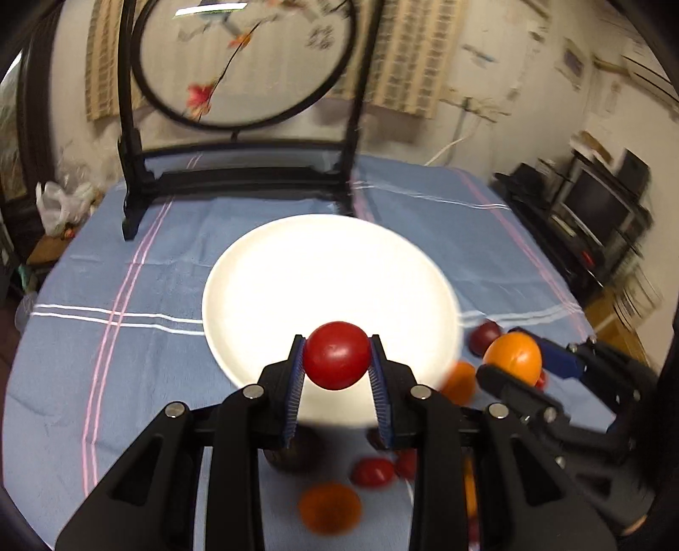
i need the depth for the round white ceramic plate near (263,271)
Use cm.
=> The round white ceramic plate near (263,271) sits about 28.2 cm away.
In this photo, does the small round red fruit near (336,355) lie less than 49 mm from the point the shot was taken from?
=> No
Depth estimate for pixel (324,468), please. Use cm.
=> Close to 16.4 cm.
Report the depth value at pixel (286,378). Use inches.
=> Maybe 3.4 in.
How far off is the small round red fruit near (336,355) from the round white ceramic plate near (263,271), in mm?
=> About 203 mm, straight-line.
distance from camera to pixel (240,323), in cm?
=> Estimated at 23.5 cm.
